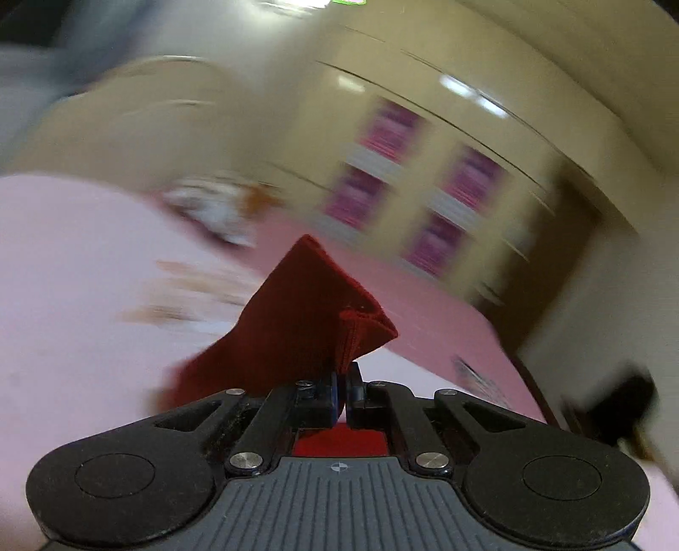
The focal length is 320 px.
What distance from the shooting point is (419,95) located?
6.755 ft

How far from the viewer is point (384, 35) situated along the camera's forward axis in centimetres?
187.4

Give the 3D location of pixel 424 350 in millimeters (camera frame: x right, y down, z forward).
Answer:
(310, 185, 1117)

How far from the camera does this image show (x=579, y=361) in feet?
8.15

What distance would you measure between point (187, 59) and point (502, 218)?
247.9 cm

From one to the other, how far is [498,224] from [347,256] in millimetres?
1493

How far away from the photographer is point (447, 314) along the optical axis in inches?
65.42

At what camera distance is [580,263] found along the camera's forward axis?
9.203 ft

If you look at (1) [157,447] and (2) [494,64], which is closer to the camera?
(1) [157,447]

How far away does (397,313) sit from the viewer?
1294mm

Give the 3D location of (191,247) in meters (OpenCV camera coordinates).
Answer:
(-0.211, -0.074, 0.424)

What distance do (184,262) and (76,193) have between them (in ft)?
0.80

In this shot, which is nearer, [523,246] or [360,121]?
[360,121]

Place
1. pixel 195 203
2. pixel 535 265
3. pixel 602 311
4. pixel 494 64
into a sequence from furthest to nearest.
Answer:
pixel 535 265 → pixel 602 311 → pixel 494 64 → pixel 195 203

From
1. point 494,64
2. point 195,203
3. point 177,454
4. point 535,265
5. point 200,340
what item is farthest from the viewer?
point 535,265

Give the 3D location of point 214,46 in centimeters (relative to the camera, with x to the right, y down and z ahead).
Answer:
(-54.6, -111.9, 100.6)

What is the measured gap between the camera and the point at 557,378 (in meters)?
2.71

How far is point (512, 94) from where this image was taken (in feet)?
6.24

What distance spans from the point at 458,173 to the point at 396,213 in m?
0.61

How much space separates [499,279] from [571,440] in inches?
133.24

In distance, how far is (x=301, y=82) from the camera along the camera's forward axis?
2004 mm

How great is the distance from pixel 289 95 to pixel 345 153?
642 mm

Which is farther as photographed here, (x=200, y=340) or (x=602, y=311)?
(x=602, y=311)
